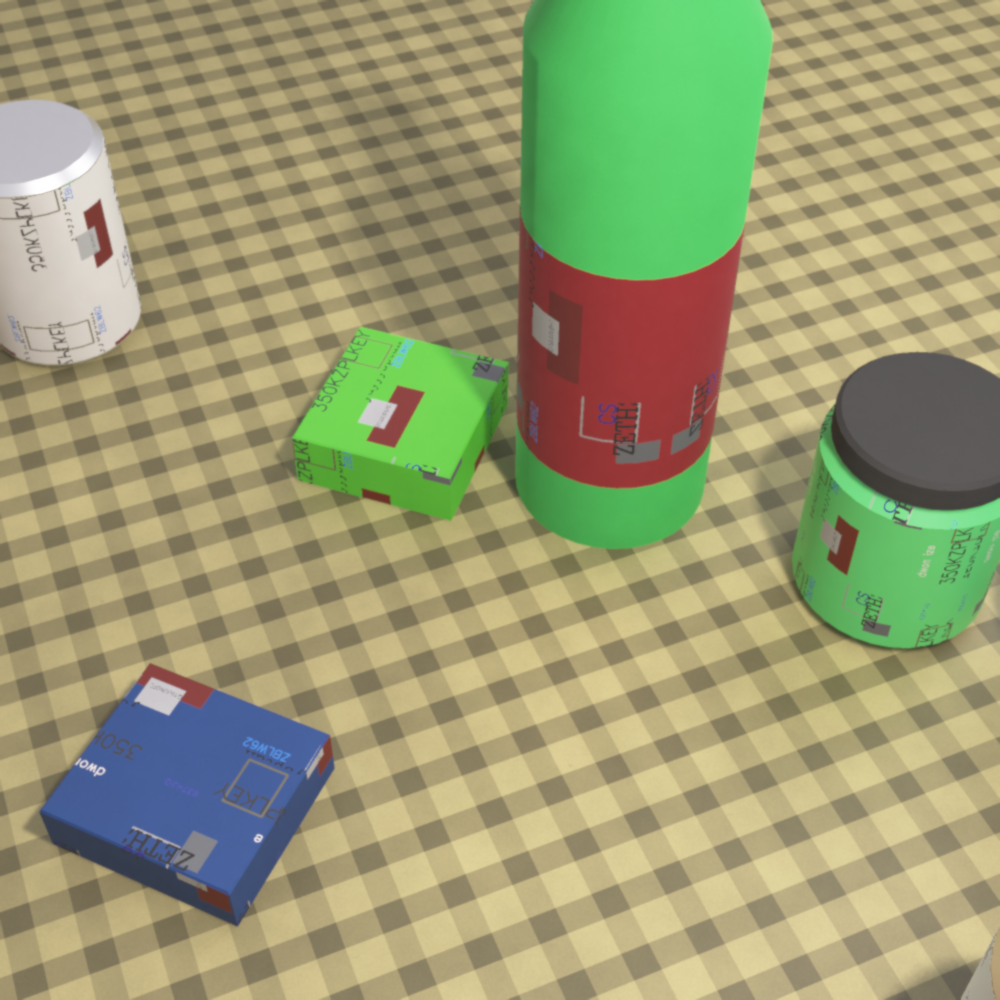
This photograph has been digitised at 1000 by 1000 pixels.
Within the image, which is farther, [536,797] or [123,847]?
[536,797]

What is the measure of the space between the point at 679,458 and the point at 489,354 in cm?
15.3

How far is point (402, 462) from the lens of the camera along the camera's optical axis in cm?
67.9

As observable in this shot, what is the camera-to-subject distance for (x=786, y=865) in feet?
1.905

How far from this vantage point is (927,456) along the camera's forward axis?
583 mm

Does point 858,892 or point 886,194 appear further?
point 886,194

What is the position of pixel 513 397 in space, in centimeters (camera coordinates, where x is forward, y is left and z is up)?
(75.0, -0.7, 5.0)

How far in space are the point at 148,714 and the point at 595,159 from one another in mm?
270

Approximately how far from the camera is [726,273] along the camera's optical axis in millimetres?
591

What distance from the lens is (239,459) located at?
72.1 cm

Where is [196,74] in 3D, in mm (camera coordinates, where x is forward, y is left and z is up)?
(938, 186, 260)

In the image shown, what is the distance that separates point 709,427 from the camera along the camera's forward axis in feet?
2.170

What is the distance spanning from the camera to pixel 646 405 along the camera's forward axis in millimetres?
619

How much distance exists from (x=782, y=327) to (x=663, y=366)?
0.656 ft

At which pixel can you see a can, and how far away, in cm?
(60,239), 70.6 cm

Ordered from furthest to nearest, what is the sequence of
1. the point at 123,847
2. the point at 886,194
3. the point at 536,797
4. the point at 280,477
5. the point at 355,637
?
the point at 886,194, the point at 280,477, the point at 355,637, the point at 536,797, the point at 123,847

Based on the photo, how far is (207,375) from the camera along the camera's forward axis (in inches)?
29.90

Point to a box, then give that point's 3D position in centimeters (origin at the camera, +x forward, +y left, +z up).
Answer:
(402,422), at (69.6, 4.4, 3.5)

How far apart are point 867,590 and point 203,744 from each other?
27.1 centimetres
